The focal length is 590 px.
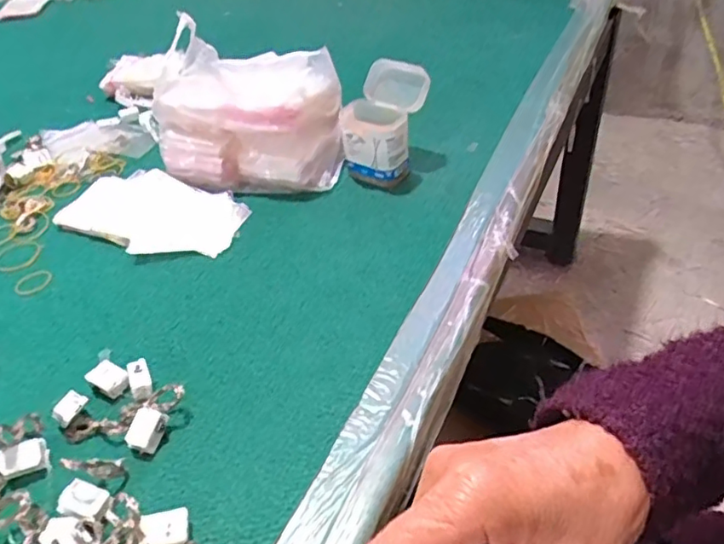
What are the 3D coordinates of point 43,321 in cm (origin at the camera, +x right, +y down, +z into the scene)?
(-27.3, 4.3, 50.4)

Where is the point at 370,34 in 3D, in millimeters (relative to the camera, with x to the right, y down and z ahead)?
(13, -371, 920)

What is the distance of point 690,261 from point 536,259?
338mm

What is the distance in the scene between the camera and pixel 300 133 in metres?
0.585

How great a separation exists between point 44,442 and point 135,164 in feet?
1.229

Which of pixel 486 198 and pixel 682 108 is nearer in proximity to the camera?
pixel 486 198

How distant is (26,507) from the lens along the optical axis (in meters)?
0.359

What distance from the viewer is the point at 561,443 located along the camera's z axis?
23.0cm

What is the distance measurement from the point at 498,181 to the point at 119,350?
0.387m

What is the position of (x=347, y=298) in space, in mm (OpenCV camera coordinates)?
(-12, 22, 492)

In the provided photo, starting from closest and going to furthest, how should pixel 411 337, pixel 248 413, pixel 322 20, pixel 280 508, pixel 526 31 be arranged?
1. pixel 280 508
2. pixel 248 413
3. pixel 411 337
4. pixel 526 31
5. pixel 322 20

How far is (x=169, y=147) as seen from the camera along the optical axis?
623 mm

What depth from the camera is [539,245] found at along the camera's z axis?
52.81 inches

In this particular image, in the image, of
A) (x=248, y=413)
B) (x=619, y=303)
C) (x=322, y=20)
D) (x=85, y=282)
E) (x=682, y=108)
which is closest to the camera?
(x=248, y=413)

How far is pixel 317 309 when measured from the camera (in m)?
0.485

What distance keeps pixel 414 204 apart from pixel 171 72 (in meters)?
0.284

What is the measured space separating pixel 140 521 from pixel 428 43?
73.0 centimetres

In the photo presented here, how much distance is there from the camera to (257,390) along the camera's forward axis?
1.406 ft

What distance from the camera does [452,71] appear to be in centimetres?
82.1

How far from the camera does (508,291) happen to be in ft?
4.305

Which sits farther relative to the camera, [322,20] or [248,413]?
[322,20]

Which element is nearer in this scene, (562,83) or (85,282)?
(85,282)

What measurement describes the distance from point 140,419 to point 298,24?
0.787 meters
